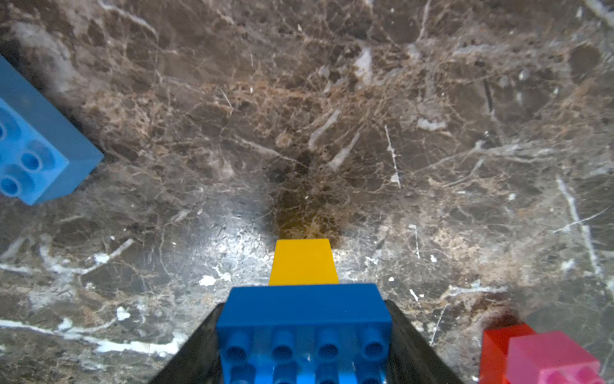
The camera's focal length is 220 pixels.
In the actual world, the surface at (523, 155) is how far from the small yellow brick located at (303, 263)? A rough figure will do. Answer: 0.14 m
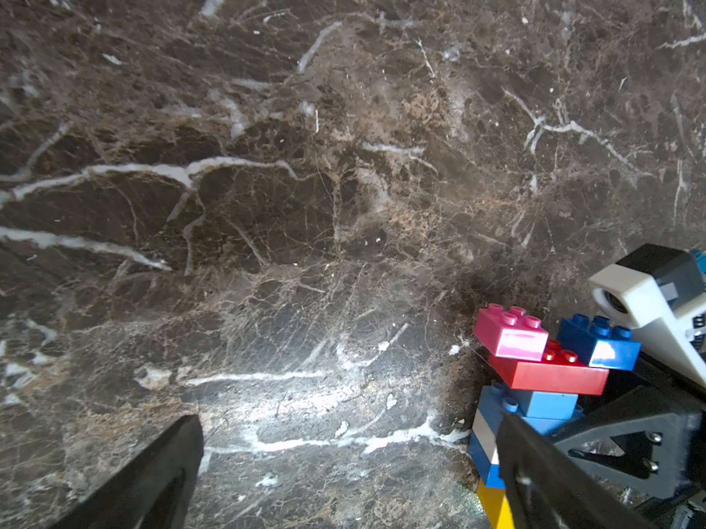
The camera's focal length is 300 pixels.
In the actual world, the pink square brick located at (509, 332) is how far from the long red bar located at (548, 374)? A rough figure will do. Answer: 0.04 m
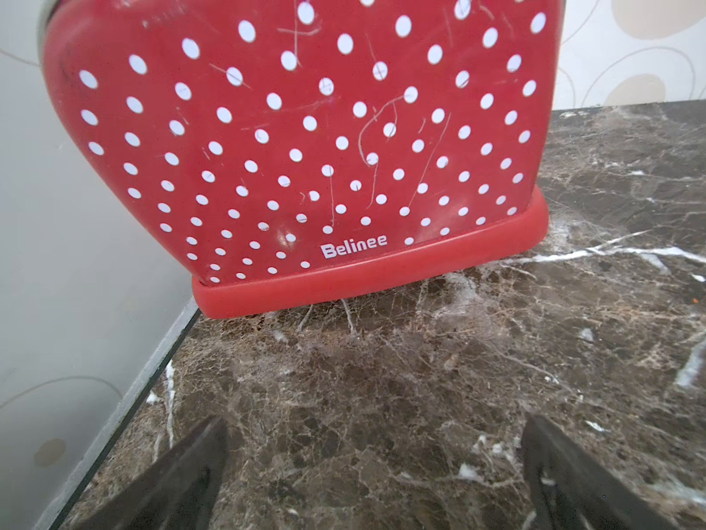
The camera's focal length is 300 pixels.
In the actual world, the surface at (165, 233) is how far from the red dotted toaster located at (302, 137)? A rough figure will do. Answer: 0.11 m
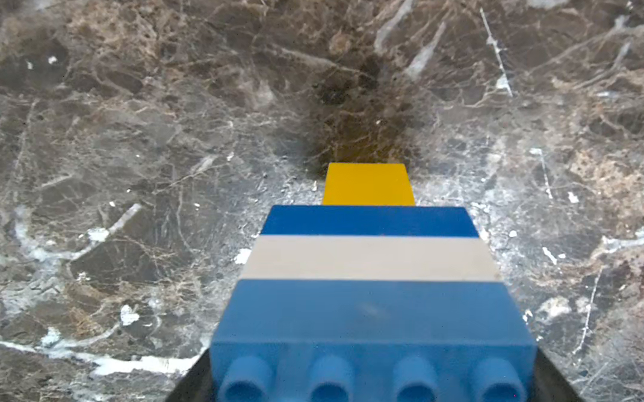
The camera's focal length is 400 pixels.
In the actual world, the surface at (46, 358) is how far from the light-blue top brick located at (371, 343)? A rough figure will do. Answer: 0.20 m
